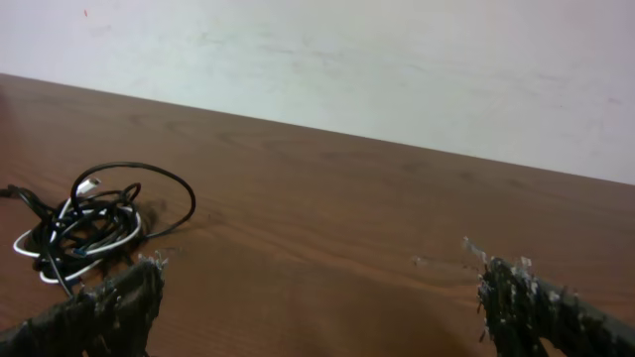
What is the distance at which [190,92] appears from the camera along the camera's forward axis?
2.239 feet

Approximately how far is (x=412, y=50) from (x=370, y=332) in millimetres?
444

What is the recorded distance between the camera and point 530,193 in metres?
0.48

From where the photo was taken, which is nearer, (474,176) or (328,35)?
(474,176)

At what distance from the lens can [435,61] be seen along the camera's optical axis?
53.0cm

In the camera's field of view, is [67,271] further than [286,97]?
No

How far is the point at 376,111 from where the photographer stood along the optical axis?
0.59m

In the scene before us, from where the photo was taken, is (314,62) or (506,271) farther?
(314,62)

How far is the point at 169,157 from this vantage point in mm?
503

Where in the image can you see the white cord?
(28, 253)

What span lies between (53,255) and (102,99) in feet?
1.74

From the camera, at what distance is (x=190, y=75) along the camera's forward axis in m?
0.66

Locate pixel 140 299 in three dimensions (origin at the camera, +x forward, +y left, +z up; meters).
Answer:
(0.087, 0.047, -0.034)

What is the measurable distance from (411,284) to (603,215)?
0.33 meters

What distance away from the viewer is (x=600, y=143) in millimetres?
522

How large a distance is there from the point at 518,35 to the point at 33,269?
2.215 feet

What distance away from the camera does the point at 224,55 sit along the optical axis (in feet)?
2.04

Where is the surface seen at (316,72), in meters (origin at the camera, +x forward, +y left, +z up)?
(0.590, -0.003, 0.191)
